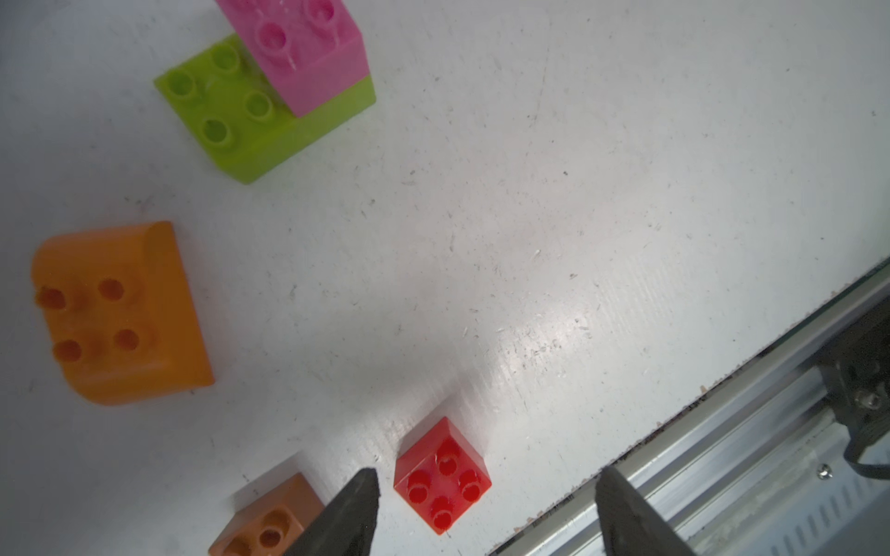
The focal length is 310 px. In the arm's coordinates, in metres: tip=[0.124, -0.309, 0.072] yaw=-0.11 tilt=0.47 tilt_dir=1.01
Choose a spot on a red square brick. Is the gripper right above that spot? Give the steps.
Red square brick: pixel (443, 473)
Where the gripper would land: (446, 402)
Offset right in the image ≈ -0.005 m
Offset up in the image ≈ -0.020 m
Image right, in the arm's axes = (cos(yaw), sin(yaw)) = (cos(-0.11), sin(-0.11)) = (0.994, -0.110)
Image up, in the arm's axes = (-sin(yaw), cos(yaw)) = (0.110, 0.994)
Move = offset right × image right + offset up × image up = -0.005 × (0.994, -0.110) + (-0.020) × (0.110, 0.994) = (-0.007, -0.019) m
Target = tip + move = (0.124, -0.309) + (-0.007, -0.019) = (0.117, -0.328) m
Length of the move = √((-0.007)² + (-0.019)²) = 0.02025 m
Lined up (within 0.02 m)? 0.02025 ≥ 0.02, so no
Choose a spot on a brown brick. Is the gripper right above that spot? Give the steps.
Brown brick: pixel (269, 520)
Where the gripper would land: (446, 402)
Offset right in the image ≈ -0.072 m
Offset up in the image ≈ -0.030 m
Image right, in the arm's axes = (cos(yaw), sin(yaw)) = (cos(-0.11), sin(-0.11)) = (0.994, -0.110)
Image up, in the arm's axes = (-sin(yaw), cos(yaw)) = (0.110, 0.994)
Move = offset right × image right + offset up × image up = -0.072 × (0.994, -0.110) + (-0.030) × (0.110, 0.994) = (-0.075, -0.022) m
Target = tip + move = (0.124, -0.309) + (-0.075, -0.022) = (0.049, -0.331) m
Length of the move = √((-0.075)² + (-0.022)²) = 0.078 m
Lined up (within 0.02 m)? 0.078 ≥ 0.02, so no
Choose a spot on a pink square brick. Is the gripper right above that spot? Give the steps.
Pink square brick: pixel (308, 53)
Where the gripper would land: (446, 402)
Offset right in the image ≈ -0.048 m
Offset up in the image ≈ 0.124 m
Image right, in the arm's axes = (cos(yaw), sin(yaw)) = (cos(-0.11), sin(-0.11)) = (0.994, -0.110)
Image up, in the arm's axes = (-sin(yaw), cos(yaw)) = (0.110, 0.994)
Move = offset right × image right + offset up × image up = -0.048 × (0.994, -0.110) + 0.124 × (0.110, 0.994) = (-0.034, 0.129) m
Target = tip + move = (0.124, -0.309) + (-0.034, 0.129) = (0.090, -0.180) m
Length of the move = √((-0.034)² + 0.129²) = 0.133 m
Lined up (within 0.02 m)? 0.133 ≥ 0.02, so no
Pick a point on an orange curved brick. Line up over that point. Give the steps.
Orange curved brick: pixel (115, 313)
Where the gripper would land: (446, 402)
Offset right in the image ≈ -0.115 m
Offset up in the image ≈ 0.047 m
Image right, in the arm's axes = (cos(yaw), sin(yaw)) = (cos(-0.11), sin(-0.11)) = (0.994, -0.110)
Image up, in the arm's axes = (-sin(yaw), cos(yaw)) = (0.110, 0.994)
Move = offset right × image right + offset up × image up = -0.115 × (0.994, -0.110) + 0.047 × (0.110, 0.994) = (-0.109, 0.059) m
Target = tip + move = (0.124, -0.309) + (-0.109, 0.059) = (0.015, -0.250) m
Length of the move = √((-0.109)² + 0.059²) = 0.124 m
Lined up before moving (within 0.02 m)? 0.124 ≥ 0.02, so no
